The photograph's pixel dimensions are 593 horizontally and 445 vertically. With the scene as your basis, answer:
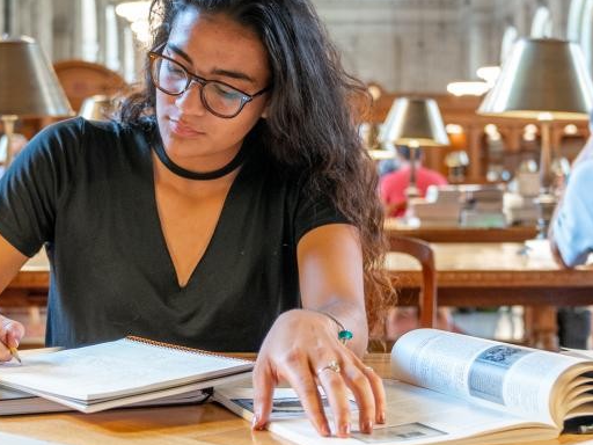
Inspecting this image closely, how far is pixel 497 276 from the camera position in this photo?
3362 millimetres

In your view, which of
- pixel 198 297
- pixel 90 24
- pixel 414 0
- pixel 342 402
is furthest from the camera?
pixel 414 0

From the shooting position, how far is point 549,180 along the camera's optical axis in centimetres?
516

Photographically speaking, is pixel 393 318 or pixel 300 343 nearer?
pixel 300 343

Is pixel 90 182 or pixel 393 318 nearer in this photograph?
pixel 90 182

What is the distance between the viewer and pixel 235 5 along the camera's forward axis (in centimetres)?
181

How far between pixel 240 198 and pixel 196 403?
0.63m

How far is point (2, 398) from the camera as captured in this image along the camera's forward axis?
132cm

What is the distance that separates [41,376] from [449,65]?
32588 mm

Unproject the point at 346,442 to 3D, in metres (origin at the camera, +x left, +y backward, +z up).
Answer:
(-0.05, -1.15, -0.22)

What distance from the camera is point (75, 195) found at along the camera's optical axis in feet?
6.34

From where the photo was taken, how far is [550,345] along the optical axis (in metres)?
5.07

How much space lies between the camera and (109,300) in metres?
1.89

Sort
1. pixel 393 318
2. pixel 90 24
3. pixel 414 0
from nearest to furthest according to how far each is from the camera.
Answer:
1. pixel 393 318
2. pixel 90 24
3. pixel 414 0

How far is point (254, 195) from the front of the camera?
6.45ft

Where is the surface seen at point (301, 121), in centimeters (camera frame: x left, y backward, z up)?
(-1, -190, 16)

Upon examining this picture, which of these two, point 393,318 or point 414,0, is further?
point 414,0

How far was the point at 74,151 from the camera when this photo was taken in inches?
77.0

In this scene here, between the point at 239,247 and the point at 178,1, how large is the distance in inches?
16.2

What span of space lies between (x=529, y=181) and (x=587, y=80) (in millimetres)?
1512

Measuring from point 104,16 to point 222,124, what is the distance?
2662 cm

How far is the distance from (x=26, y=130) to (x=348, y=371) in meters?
10.9

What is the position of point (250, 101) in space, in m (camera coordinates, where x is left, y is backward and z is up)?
(0.07, -1.83, 0.19)
